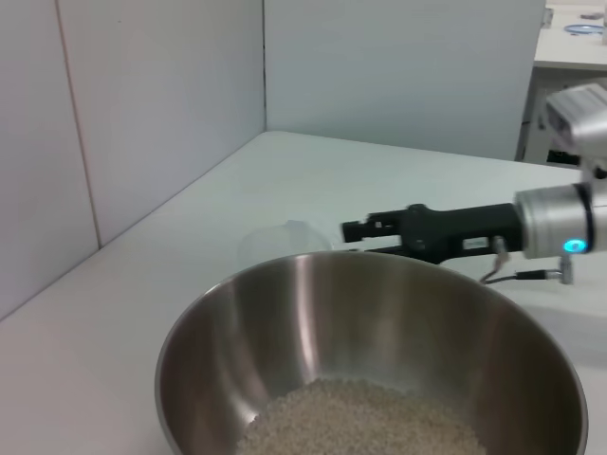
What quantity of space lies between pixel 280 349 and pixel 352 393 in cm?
5.9

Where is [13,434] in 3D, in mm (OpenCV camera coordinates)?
(-185, 134, 382)

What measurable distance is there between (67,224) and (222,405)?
10.40 inches

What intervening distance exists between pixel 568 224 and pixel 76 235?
0.426m

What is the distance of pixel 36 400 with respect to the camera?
0.408 meters

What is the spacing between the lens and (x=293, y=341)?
408 millimetres

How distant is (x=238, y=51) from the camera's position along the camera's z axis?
77.6 cm

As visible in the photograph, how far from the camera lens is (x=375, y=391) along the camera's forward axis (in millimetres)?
406

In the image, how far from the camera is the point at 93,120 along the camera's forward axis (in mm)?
539

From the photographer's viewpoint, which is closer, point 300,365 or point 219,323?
point 219,323

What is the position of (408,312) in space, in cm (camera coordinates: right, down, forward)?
(7.7, 5.8, 40.3)

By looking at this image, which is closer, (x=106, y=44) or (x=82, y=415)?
(x=82, y=415)

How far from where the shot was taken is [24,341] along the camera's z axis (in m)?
0.463

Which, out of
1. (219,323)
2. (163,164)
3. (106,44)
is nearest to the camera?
(219,323)

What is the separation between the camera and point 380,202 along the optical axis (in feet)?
2.234

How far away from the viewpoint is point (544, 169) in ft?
2.504

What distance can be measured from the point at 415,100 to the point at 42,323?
0.581m
